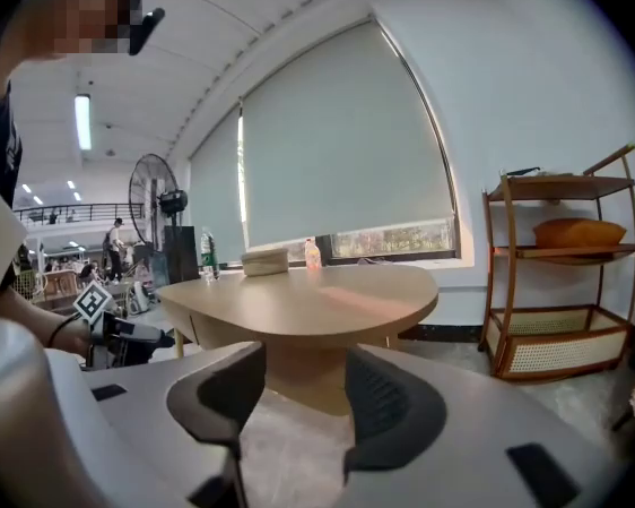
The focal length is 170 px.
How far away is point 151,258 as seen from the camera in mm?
2300

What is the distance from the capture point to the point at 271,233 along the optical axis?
65.40 inches

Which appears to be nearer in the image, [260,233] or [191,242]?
[260,233]

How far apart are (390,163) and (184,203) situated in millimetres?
1641

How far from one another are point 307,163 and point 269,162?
1.641 ft

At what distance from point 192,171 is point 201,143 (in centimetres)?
60.2

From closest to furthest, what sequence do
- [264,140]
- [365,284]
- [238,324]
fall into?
[238,324] < [365,284] < [264,140]

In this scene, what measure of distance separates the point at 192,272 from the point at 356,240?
223.6 cm

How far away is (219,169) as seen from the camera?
7.066 feet

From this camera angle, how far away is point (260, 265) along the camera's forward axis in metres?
0.66

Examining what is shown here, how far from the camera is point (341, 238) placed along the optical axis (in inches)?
54.59

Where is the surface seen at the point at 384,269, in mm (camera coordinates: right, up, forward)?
(191, -44, 471)

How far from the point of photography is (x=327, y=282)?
0.40 meters

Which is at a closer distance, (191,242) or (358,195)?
(358,195)

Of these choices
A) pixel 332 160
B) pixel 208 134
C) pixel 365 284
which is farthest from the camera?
pixel 208 134

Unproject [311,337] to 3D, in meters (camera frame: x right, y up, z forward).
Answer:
(-0.005, -0.081, 0.156)

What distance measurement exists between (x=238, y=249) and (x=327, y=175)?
4.552 ft

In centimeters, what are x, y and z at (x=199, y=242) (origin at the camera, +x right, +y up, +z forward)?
(-214.3, 21.4, 270.9)

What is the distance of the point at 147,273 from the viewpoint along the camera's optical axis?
2565 mm

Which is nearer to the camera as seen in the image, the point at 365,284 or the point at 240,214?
the point at 365,284

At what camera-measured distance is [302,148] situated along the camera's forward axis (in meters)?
1.40

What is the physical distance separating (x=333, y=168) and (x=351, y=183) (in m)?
0.21

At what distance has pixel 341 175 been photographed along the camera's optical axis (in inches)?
48.78
